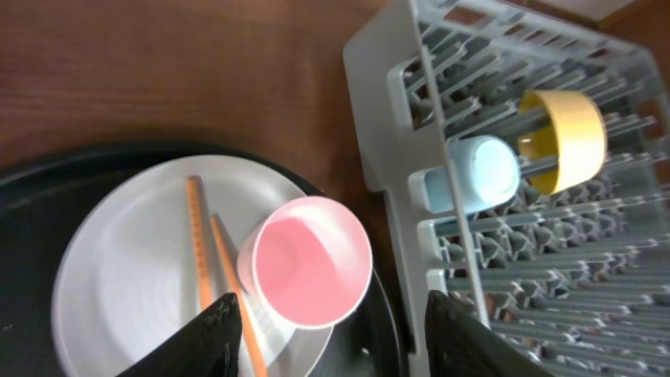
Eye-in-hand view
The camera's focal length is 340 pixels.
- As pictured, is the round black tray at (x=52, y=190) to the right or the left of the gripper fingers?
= left
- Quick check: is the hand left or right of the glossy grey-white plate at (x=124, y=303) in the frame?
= right
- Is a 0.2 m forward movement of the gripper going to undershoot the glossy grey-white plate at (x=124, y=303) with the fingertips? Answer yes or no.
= No.
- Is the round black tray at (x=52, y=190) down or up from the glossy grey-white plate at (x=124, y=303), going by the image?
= up
